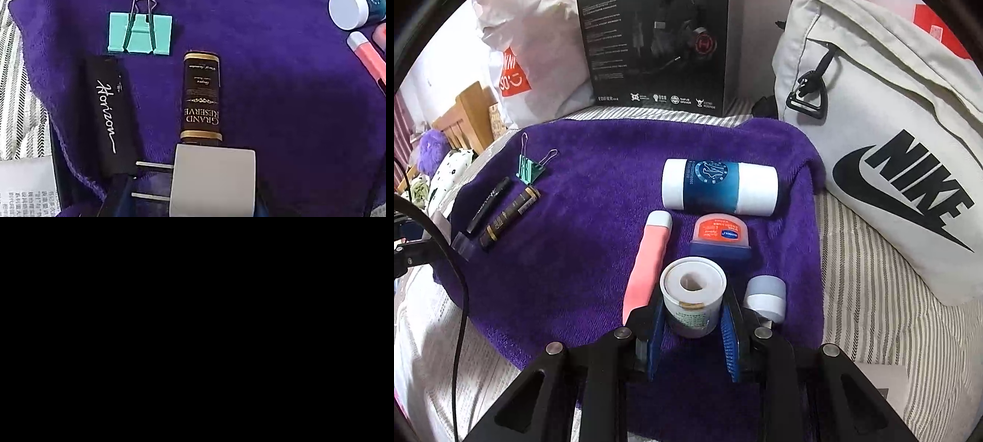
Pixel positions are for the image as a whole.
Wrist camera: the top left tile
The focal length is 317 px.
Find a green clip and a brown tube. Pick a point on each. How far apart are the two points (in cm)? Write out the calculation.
Green clip: at (142, 33), depth ≈ 20.2 cm
Brown tube: at (201, 97), depth ≈ 18.5 cm
Difference in the image plane ≈ 5.7 cm
Depth difference = 20.2 − 18.5 = 1.7 cm
Straight-line distance = √(difference in the image plane² + depth difference²) = √(5.7² + 1.7²) = 5.9 cm
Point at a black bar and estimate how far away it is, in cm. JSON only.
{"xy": [110, 115], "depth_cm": 17.1}
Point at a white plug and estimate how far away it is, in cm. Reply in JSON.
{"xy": [213, 187], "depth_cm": 10.1}
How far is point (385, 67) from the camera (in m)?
0.219
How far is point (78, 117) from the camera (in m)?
0.159
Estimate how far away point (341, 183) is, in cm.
17.6
